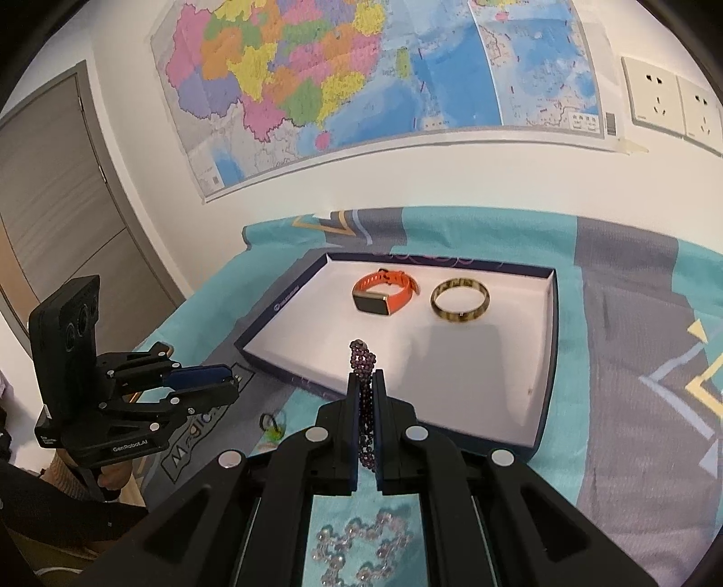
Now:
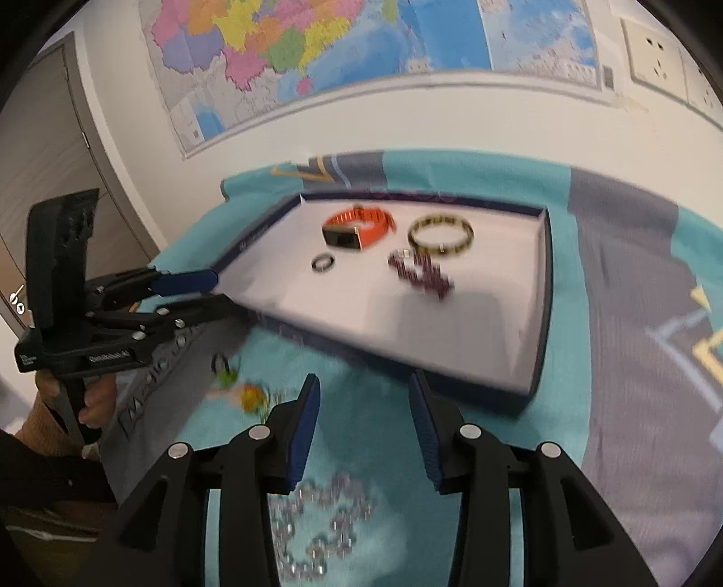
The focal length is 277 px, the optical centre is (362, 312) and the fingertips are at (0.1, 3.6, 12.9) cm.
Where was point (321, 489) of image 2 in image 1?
[367, 526]
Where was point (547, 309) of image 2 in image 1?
[553, 364]
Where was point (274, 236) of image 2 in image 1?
[305, 296]
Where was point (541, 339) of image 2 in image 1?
[546, 394]
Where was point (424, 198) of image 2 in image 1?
[443, 262]
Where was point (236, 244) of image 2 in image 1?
[270, 304]
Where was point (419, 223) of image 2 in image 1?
[440, 287]
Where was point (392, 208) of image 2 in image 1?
[415, 272]
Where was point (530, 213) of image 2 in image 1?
[539, 275]
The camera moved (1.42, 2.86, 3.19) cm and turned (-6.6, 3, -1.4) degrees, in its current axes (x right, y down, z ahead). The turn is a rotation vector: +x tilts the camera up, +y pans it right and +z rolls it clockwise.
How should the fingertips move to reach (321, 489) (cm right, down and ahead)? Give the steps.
In image 1: (367, 526)
Lens distortion: too large to triangulate
Depth ~ 12.8 cm
Right of the camera ~ -2.3 cm
Down from the camera ~ 9.7 cm
Offset = (right, down, depth) - fingertips = (-2.3, 9.7, 12.8) - (0.1, 3.6, 12.9) = (-2.4, 6.1, -0.1) cm
Is that point where the fingertips would close? no
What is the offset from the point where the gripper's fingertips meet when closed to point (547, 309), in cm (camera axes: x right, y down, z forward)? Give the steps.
In image 1: (553, 364)
Lens distortion: too large to triangulate
Depth ~ 13.6 cm
Right of the camera ~ 10.8 cm
Down from the camera ~ -0.2 cm
Offset = (right, down, depth) - fingertips = (10.8, -0.2, 13.6) - (0.1, 3.6, 12.9) = (10.7, -3.8, 0.7) cm
Is that point where the fingertips would close? no
